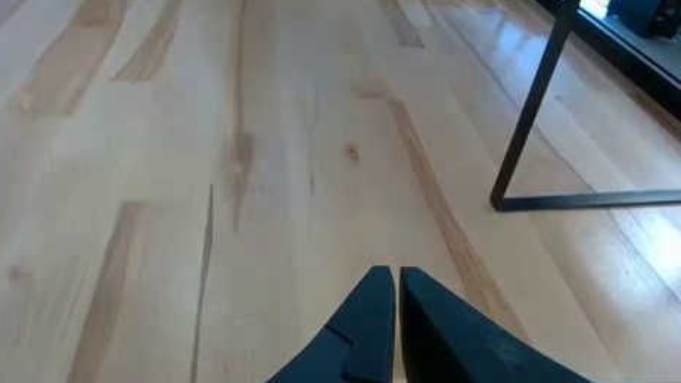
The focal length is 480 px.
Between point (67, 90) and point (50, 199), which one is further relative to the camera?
point (67, 90)

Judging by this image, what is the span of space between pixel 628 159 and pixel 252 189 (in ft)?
0.839

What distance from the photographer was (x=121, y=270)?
0.714 ft

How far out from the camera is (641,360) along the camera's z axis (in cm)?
20.1

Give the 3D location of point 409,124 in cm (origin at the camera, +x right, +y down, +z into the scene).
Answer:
(4.8, -4.6, 33.6)

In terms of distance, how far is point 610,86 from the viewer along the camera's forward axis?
41.6cm

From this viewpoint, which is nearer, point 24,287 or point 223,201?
point 24,287

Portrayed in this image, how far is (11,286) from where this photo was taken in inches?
8.11

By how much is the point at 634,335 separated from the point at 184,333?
0.651 feet

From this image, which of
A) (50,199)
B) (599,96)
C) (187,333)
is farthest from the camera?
(599,96)

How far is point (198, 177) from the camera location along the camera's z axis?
0.272 m

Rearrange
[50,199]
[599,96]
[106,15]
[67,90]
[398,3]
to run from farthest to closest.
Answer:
[398,3], [106,15], [599,96], [67,90], [50,199]

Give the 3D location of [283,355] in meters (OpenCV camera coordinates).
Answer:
(-0.023, 0.066, 0.191)

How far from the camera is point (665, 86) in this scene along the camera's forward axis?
39.3cm

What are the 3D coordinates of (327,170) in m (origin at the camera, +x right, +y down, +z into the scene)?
(-0.007, -0.012, 0.287)

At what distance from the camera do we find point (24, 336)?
0.620 feet

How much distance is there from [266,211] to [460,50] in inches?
10.92

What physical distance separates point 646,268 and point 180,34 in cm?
38.1

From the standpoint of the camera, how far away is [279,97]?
348 millimetres

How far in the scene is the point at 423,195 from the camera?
277 millimetres

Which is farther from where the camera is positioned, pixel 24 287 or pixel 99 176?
pixel 99 176

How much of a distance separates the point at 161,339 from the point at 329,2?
16.21 inches

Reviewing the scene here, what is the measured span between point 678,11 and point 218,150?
146.52 inches
